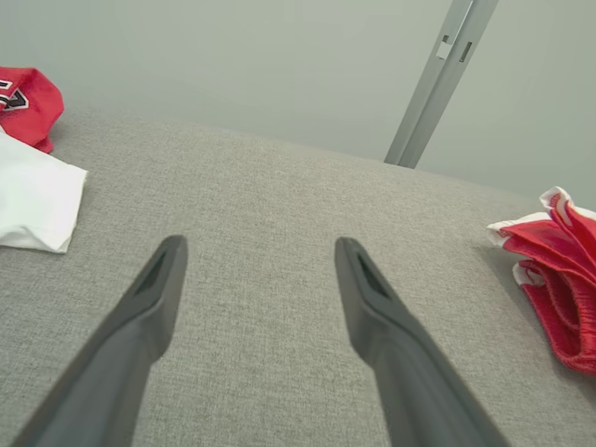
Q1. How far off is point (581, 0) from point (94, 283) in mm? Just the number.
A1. 863

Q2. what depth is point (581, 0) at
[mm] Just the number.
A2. 669

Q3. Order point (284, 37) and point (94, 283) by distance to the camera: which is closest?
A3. point (94, 283)

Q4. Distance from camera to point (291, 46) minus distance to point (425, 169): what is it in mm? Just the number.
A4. -159

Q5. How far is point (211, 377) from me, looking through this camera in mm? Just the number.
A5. 183

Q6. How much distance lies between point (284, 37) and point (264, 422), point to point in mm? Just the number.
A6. 653

